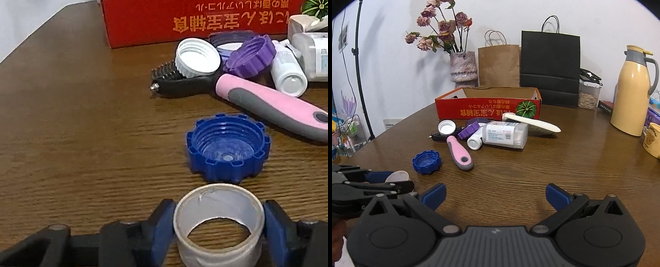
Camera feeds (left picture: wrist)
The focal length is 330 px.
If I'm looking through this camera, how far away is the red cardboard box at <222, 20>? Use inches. roughly 15.5 in
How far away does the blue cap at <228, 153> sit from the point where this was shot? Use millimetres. roughly 202 mm
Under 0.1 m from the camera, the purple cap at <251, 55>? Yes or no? no
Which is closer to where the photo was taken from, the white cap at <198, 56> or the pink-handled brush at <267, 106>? the pink-handled brush
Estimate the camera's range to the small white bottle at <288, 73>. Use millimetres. roughly 257 mm
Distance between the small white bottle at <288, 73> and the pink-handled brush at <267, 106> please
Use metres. roughly 0.046 m
